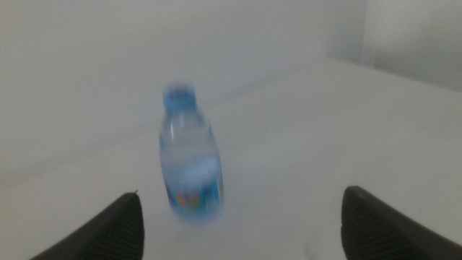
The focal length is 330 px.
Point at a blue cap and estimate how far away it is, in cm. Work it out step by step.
Pixel: (182, 102)
Opposite edges: (163, 99), (194, 94)
Size in the image = sqrt((194 - 163)**2 + (99 - 94)**2) = 31 px
Real size ~ 3.0 cm
Depth = focal length * real size / size in the image = 330 * 3.0 / 31 = 31.9 cm
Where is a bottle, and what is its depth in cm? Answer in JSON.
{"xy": [196, 196], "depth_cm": 35.1}
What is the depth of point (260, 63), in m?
0.683
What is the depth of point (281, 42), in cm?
69.4
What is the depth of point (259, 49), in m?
0.666
